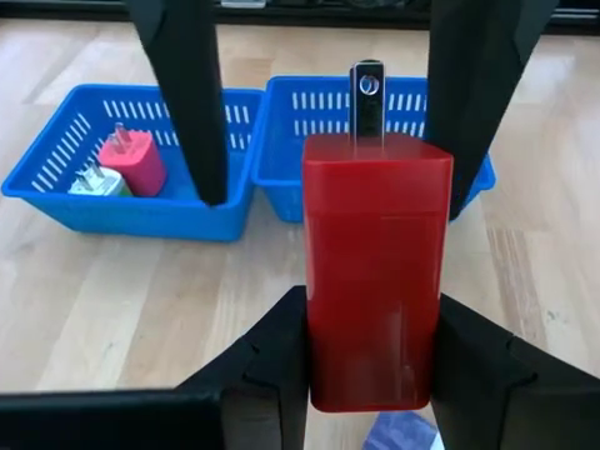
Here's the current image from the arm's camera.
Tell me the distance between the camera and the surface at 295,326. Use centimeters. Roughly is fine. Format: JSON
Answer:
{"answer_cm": 8}
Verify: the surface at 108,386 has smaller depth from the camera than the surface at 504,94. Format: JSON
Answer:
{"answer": false}
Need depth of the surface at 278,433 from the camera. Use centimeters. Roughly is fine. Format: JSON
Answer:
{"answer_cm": 6}
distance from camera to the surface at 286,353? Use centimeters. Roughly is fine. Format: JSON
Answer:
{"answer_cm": 7}
